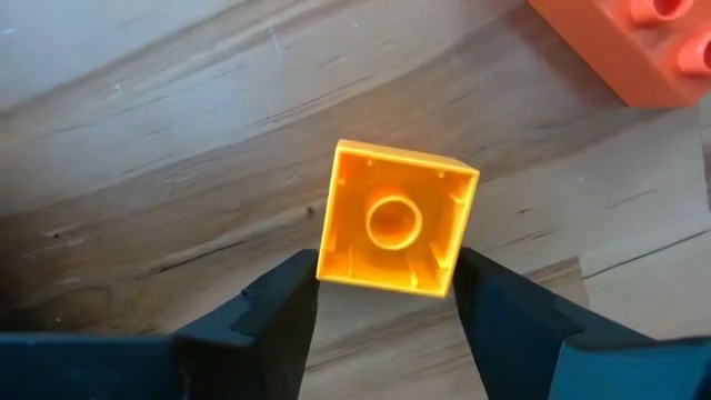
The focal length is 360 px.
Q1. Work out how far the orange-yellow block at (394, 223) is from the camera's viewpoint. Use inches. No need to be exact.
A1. 3

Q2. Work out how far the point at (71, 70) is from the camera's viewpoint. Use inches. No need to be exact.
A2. 3

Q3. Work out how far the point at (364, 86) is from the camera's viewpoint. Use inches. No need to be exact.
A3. 3

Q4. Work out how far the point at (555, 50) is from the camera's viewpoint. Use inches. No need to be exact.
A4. 3

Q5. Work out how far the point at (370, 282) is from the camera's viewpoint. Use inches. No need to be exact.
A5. 3

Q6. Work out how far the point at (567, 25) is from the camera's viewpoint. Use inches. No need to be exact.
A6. 3

